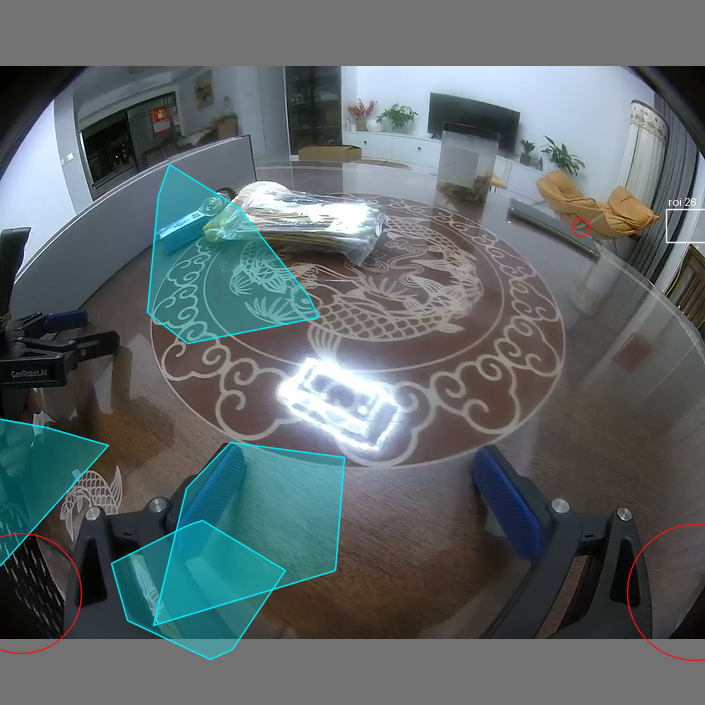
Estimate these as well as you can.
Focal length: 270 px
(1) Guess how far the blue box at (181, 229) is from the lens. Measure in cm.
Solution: 23.4 centimeters.
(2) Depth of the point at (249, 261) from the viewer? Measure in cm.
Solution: 21.6 centimeters.
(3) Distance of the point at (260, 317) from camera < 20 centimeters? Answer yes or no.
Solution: Yes.
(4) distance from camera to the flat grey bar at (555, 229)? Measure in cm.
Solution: 28.0 centimeters.
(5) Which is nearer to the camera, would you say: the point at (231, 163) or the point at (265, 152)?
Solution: The point at (231, 163).
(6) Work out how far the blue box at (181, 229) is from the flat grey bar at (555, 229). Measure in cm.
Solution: 50.2 centimeters.
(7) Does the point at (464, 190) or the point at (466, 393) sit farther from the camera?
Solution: The point at (464, 190).
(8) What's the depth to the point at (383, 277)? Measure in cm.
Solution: 19.7 centimeters.
